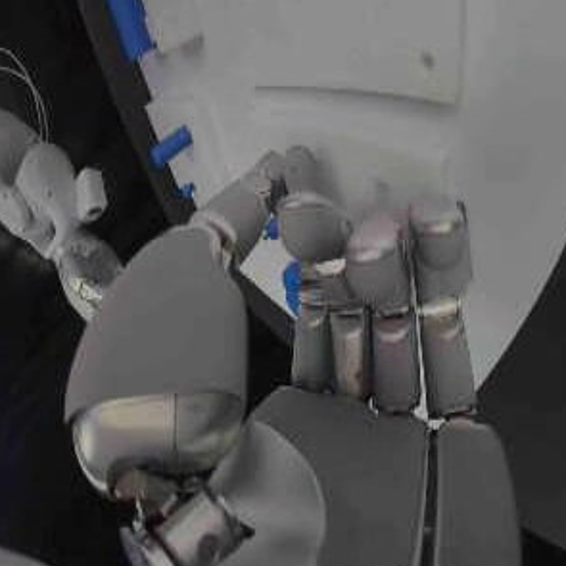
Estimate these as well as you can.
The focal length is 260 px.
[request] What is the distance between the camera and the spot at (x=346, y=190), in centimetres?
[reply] I'd say 11.9 centimetres.
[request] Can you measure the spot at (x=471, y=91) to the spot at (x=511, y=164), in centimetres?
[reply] Around 2.5 centimetres.
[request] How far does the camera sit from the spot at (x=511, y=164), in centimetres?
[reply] It's about 6.3 centimetres away.
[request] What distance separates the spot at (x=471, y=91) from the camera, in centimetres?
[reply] Its depth is about 6.0 centimetres.
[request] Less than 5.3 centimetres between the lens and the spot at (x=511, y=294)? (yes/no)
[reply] no
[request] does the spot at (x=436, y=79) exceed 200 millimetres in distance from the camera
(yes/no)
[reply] no
